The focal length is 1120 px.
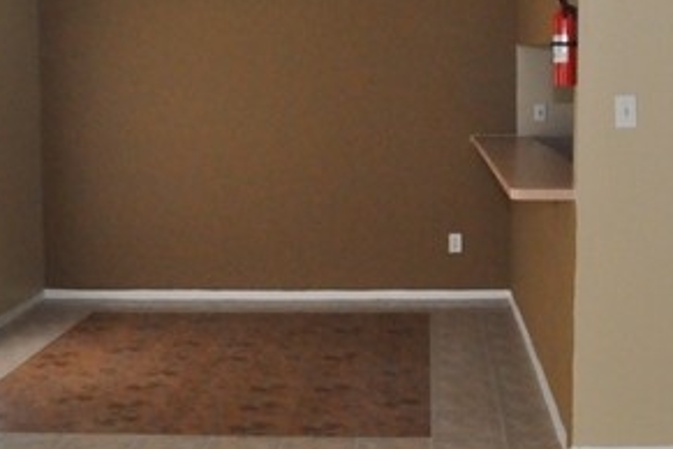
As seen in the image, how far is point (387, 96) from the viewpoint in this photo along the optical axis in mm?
6888

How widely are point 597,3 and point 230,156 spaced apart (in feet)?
11.6

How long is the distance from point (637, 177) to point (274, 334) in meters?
2.81

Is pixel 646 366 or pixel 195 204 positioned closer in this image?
pixel 646 366

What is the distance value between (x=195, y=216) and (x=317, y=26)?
1419 millimetres

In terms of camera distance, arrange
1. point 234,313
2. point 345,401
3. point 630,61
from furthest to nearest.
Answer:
1. point 234,313
2. point 345,401
3. point 630,61

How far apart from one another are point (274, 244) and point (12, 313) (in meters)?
1.59

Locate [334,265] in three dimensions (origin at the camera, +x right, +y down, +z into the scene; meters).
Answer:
(-0.01, 0.25, 7.07)

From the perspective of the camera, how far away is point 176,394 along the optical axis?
522cm

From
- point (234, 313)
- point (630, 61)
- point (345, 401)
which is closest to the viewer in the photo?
point (630, 61)

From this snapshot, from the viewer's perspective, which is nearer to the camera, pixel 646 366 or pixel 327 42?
pixel 646 366

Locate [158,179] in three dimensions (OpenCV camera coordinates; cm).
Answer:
(-111, -29, 710)

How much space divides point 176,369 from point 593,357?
7.62ft

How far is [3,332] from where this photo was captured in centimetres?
648

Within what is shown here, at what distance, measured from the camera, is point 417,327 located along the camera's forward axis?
6.35 m

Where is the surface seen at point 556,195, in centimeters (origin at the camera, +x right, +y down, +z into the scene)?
(79, -10, 398)

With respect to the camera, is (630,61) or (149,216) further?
(149,216)

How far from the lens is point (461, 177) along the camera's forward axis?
22.7ft

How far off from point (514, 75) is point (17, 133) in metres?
3.00

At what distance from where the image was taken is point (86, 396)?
17.1 feet

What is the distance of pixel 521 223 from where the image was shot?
6.29 meters

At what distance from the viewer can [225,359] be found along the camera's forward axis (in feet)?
19.0

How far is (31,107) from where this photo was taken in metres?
6.97
